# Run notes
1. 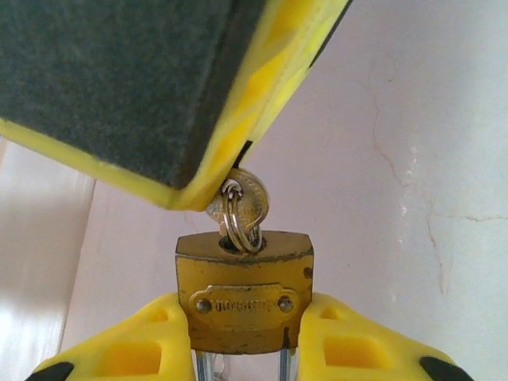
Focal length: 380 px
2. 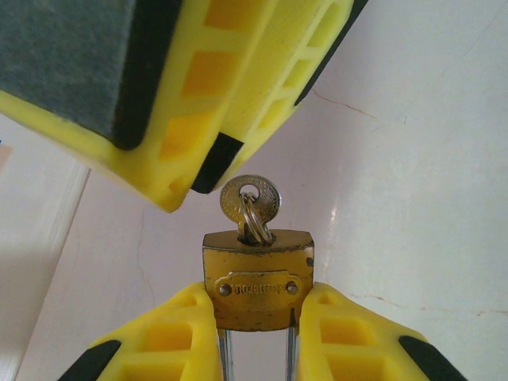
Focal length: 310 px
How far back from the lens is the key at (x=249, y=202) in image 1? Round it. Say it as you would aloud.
eight centimetres
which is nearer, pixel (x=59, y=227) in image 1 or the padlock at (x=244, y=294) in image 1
the padlock at (x=244, y=294) in image 1
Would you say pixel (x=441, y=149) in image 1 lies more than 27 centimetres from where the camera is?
nope
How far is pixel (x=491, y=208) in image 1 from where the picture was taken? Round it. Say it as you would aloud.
seventeen centimetres
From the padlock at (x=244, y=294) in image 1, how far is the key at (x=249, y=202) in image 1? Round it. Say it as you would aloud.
two centimetres
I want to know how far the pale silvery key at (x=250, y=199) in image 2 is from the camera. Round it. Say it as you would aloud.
eight centimetres
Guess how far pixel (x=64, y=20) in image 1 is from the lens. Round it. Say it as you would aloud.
four centimetres
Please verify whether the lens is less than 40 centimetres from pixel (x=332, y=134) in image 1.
yep
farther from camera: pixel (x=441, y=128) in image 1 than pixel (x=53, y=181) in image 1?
nope
